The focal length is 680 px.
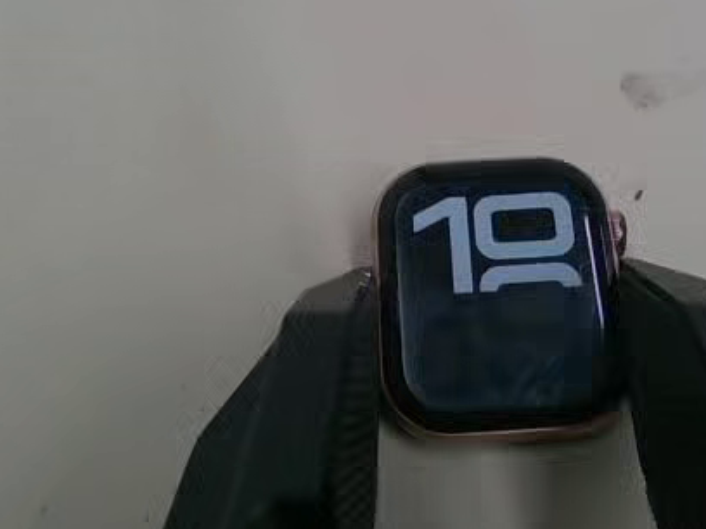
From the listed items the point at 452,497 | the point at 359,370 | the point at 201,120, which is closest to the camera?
the point at 359,370

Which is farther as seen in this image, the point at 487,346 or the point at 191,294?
the point at 191,294

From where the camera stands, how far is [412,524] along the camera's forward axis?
0.101 metres

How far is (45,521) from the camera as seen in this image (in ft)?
0.342

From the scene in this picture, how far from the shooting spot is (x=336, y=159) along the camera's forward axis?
12.1cm

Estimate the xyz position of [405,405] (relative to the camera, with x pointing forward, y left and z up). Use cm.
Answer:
(9.3, -0.7, -1.9)

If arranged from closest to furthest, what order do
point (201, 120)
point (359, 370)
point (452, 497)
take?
point (359, 370) → point (452, 497) → point (201, 120)

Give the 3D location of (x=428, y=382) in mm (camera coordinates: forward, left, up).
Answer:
(92, -10, -16)

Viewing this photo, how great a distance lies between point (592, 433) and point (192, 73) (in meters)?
0.094

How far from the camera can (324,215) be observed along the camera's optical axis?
4.67 inches

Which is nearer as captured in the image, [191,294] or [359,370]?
[359,370]

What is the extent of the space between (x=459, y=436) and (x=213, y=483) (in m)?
0.039

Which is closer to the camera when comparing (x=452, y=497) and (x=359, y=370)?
(x=359, y=370)

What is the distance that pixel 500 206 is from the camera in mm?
96

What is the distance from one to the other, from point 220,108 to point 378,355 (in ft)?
0.195

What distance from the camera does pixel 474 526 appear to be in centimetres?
10.0

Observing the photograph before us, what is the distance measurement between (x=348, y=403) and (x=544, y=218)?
0.043 meters

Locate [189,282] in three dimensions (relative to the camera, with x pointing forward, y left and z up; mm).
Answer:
(116, 27, -3)

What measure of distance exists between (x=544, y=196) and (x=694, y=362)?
3.6 centimetres

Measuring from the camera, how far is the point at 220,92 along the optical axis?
0.415 ft

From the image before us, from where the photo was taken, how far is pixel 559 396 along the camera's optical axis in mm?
90

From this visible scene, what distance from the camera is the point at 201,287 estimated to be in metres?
0.116

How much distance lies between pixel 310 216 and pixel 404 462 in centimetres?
4.3
